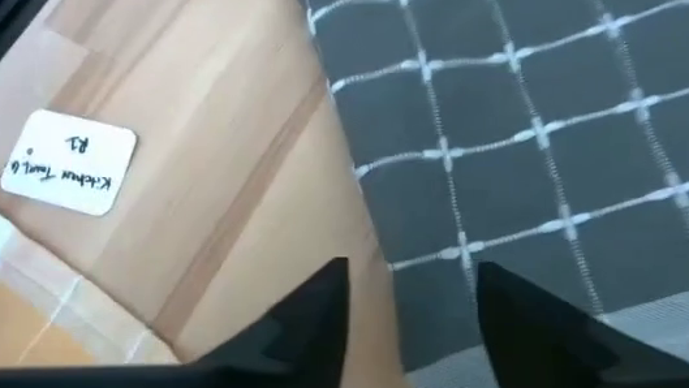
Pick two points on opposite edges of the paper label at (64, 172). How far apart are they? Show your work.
Physical size ≈ 3.6 cm
Edge pixels: (55, 204), (80, 117)
Apparent size = √((80 − 55)² + (204 − 117)²) = 91 px
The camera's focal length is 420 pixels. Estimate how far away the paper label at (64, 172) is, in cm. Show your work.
Distance = focal length × physical size ÷ apparent size = 420 × 3.6 ÷ 91 = 16.6 cm
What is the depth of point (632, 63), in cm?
14.1
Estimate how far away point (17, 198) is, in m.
0.158
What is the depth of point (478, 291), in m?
0.103
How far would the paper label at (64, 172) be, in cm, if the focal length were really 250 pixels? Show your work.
Distance = focal length × physical size ÷ apparent size = 250 × 3.6 ÷ 91 = 9.9 cm
